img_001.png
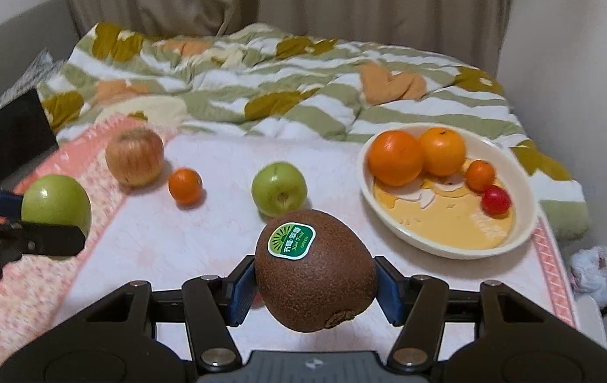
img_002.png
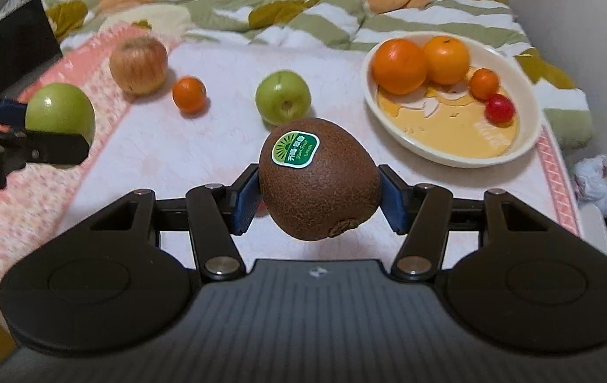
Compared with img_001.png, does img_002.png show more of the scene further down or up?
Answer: down
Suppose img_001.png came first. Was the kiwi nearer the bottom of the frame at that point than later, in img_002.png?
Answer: yes
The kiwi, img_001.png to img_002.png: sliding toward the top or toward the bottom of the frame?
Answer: toward the top
